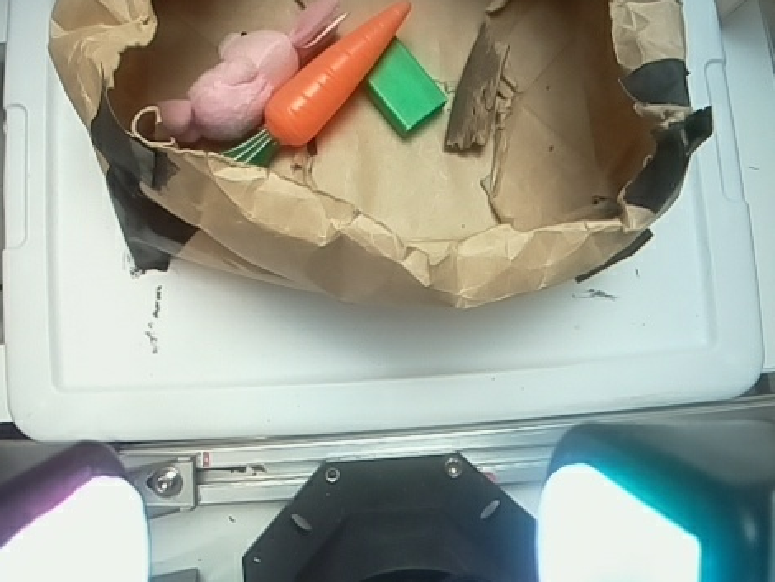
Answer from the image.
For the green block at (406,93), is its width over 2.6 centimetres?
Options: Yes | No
Yes
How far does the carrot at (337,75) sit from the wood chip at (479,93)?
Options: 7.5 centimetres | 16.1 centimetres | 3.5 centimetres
7.5 centimetres
